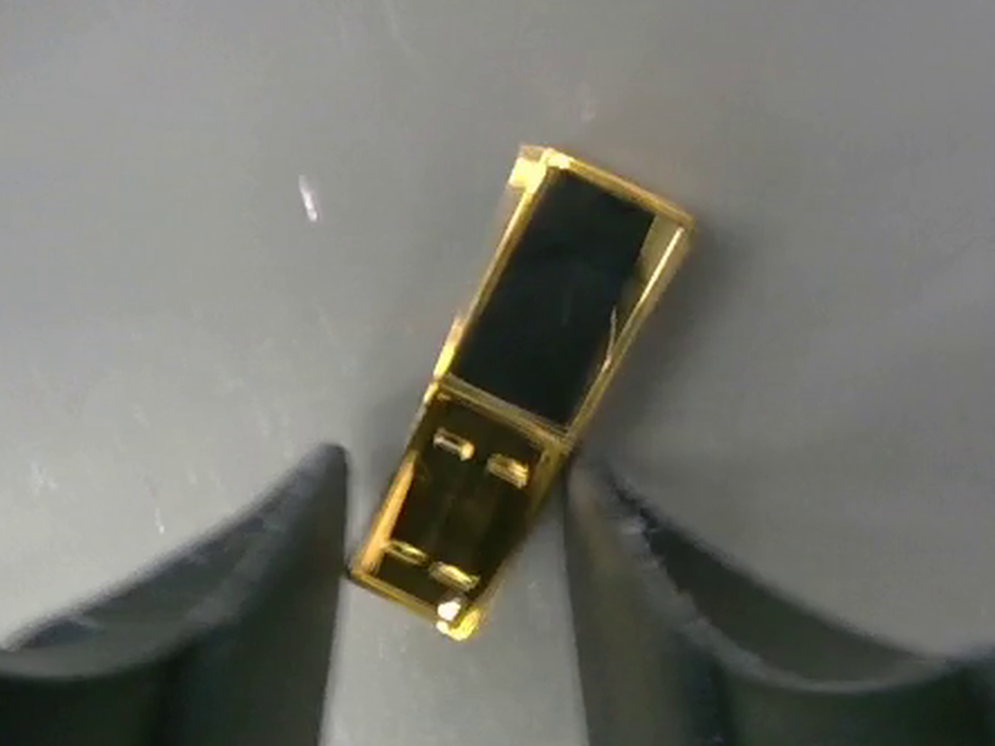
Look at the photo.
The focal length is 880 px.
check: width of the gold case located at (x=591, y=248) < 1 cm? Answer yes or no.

no

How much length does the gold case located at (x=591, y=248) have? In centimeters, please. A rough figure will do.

8 cm.

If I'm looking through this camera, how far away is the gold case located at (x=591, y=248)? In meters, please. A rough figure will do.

Around 0.13 m.

